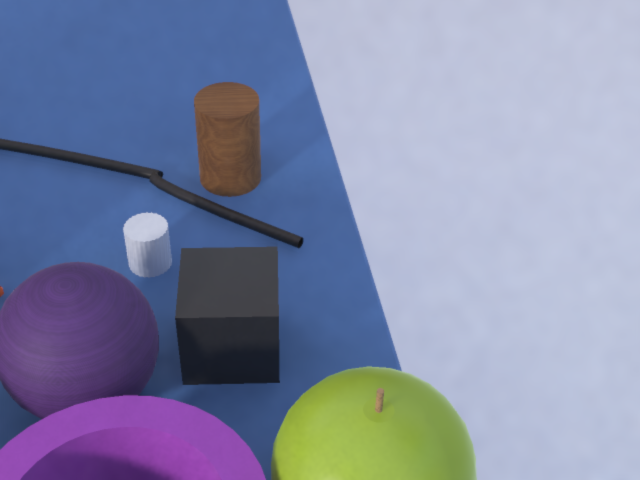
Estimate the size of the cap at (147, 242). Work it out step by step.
True size ≈ 3.1 cm
Opposite edges: (143, 213), (152, 276)
Size in the image = sqrt((152 - 143)^2 + (276 - 213)^2) = 64 px
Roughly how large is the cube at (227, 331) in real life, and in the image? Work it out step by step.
True size ≈ 6.0 cm
Opposite edges: (226, 247), (228, 383)
Size in the image = sqrt((228 - 226)^2 + (383 - 247)^2) = 136 px
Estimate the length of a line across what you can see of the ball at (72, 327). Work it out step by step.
True size ≈ 5.7 cm
Opposite edges: (57, 264), (90, 400)
Size in the image = sqrt((90 - 57)^2 + (400 - 264)^2) = 140 px
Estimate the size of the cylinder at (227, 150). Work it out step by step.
True size ≈ 6.0 cm
Opposite edges: (226, 82), (229, 196)
Size in the image = sqrt((229 - 226)^2 + (196 - 82)^2) = 114 px
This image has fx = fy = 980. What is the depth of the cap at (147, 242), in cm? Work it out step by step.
Depth = focal length * true size / size in the image = 980 * 3.1 / 64 = 47.5 cm
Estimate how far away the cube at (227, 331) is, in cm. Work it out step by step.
Depth = focal length * true size / size in the image = 980 * 6.0 / 136 = 43.2 cm
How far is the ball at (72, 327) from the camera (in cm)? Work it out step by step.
Depth = focal length * true size / size in the image = 980 * 5.7 / 140 = 39.9 cm
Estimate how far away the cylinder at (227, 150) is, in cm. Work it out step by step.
Depth = focal length * true size / size in the image = 980 * 6.0 / 114 = 51.6 cm
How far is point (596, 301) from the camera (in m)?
1.75
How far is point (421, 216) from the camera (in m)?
1.91
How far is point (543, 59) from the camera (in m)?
2.35
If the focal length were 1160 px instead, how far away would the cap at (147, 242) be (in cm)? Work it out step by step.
Depth = focal length * true size / size in the image = 1160 * 3.1 / 64 = 56.2 cm
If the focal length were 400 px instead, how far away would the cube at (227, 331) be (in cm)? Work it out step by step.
Depth = focal length * true size / size in the image = 400 * 6.0 / 136 = 17.6 cm
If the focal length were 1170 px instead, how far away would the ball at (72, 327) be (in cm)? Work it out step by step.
Depth = focal length * true size / size in the image = 1170 * 5.7 / 140 = 47.6 cm
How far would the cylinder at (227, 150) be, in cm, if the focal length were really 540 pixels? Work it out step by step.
Depth = focal length * true size / size in the image = 540 * 6.0 / 114 = 28.4 cm
